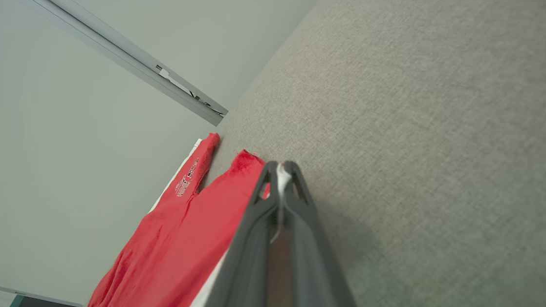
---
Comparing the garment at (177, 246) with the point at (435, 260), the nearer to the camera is the point at (435, 260).
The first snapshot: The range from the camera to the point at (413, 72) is 14.6 centimeters.
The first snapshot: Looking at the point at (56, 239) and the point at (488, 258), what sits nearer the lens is the point at (488, 258).
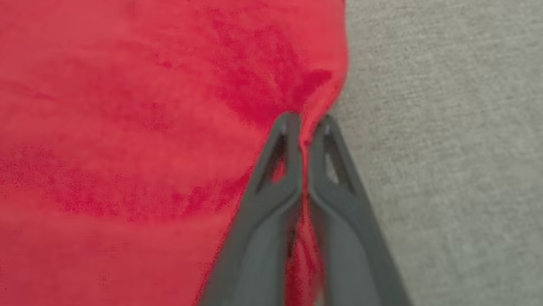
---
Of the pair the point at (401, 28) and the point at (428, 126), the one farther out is the point at (401, 28).
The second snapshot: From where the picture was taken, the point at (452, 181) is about 12.9 centimeters away.
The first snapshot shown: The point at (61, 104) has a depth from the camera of 64.3 centimeters.
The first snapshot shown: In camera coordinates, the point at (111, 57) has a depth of 61.1 centimeters.
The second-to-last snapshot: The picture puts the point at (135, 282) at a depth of 26.1 centimeters.
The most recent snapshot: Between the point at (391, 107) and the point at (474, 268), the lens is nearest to the point at (474, 268).
